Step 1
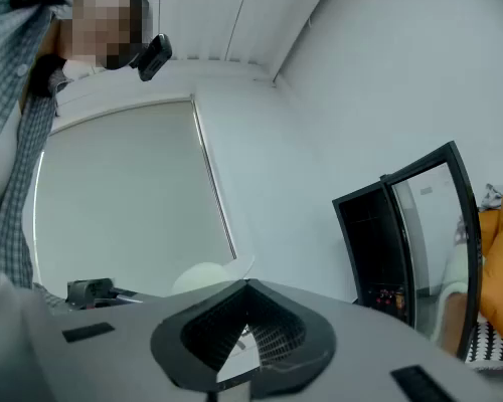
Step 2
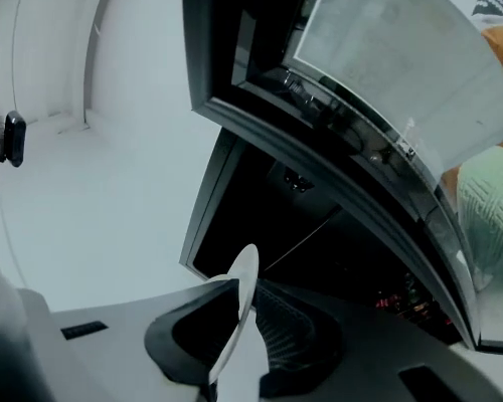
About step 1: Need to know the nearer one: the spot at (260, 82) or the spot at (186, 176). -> The spot at (186, 176)
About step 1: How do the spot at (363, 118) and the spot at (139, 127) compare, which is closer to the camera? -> The spot at (363, 118)
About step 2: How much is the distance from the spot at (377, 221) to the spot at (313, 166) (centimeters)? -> 4.5 cm
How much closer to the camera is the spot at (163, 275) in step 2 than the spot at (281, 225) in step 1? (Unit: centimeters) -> 52.4 cm
